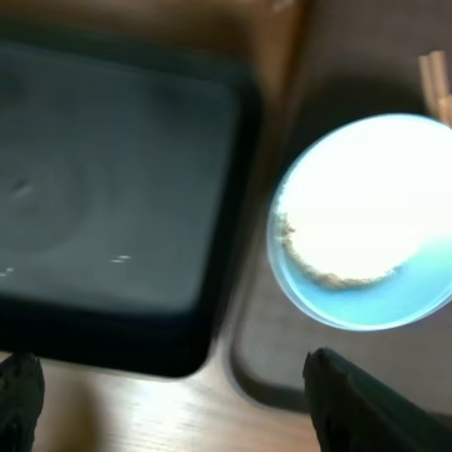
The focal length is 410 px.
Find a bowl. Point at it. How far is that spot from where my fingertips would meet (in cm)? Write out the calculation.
Where the fingertips would meet: pixel (165, 370), depth ≈ 9.5 cm
Bowl: pixel (381, 214), depth ≈ 25.5 cm
Forward = object depth − fingertip depth = 25.5 − 9.5 = 16.0 cm
Right of the fingertips ≈ 13.3 cm
Down from the fingertips ≈ -4.2 cm
Distance = √(forward² + right² + down²) = √(16.0² + 13.3² + (-4.2)²) = 21.2 cm
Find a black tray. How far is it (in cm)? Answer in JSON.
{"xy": [18, 188], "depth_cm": 25.6}
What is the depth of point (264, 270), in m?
0.27
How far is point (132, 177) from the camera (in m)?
0.26
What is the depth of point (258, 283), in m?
0.28
